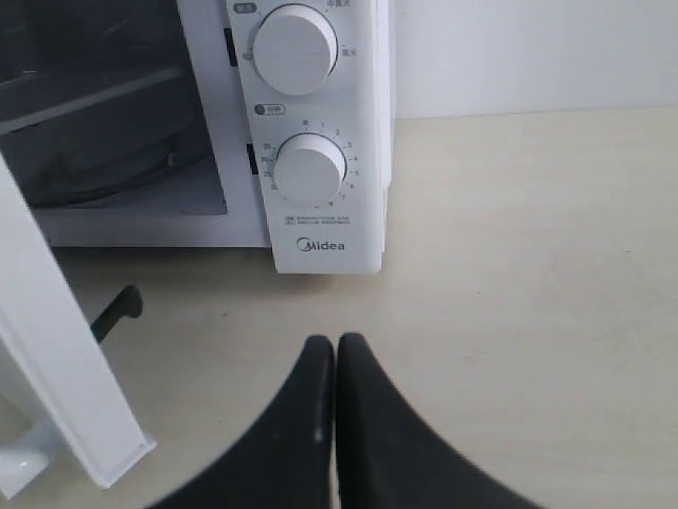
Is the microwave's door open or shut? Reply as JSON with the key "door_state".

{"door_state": "open"}

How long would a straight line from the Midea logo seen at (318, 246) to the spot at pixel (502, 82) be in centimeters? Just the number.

37.0

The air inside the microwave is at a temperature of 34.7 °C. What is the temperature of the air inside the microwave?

34.7 °C

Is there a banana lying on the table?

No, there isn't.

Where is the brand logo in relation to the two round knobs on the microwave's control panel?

The brand logo is below both knobs.

